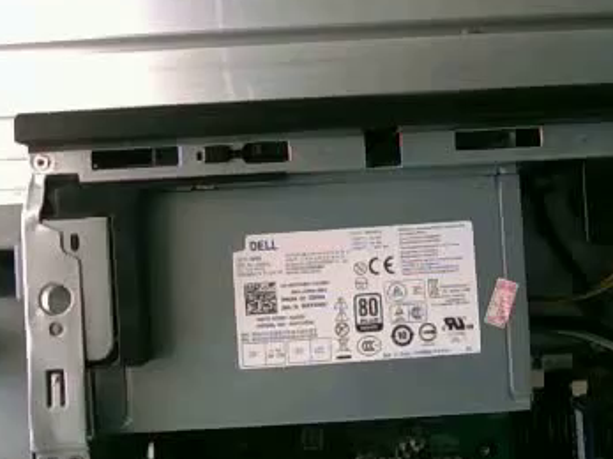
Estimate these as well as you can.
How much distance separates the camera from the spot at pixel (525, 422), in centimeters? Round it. 36 centimeters
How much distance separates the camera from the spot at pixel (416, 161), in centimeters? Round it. 21 centimeters
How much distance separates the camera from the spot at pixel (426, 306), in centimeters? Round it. 22 centimeters
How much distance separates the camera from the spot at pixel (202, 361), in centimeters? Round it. 22 centimeters
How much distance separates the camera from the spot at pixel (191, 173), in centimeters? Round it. 22 centimeters
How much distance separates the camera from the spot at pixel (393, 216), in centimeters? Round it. 22 centimeters
